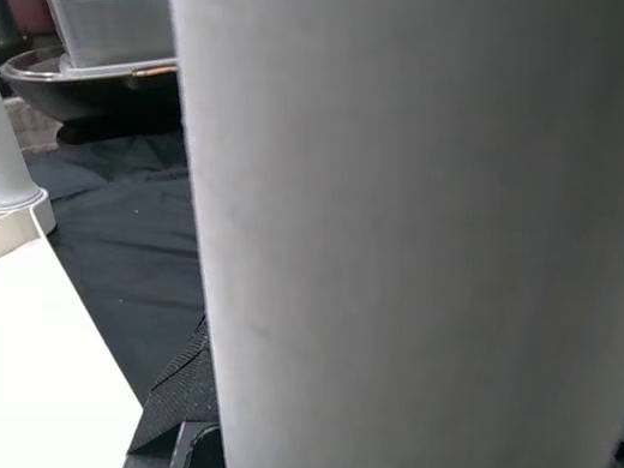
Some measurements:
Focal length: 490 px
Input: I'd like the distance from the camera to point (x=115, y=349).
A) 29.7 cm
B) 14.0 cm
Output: A)
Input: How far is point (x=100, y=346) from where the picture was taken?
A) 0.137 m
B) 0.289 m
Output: B)
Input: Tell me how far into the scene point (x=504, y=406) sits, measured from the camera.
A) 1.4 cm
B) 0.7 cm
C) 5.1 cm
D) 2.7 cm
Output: C)
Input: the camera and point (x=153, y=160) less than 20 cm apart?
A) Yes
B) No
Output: B)
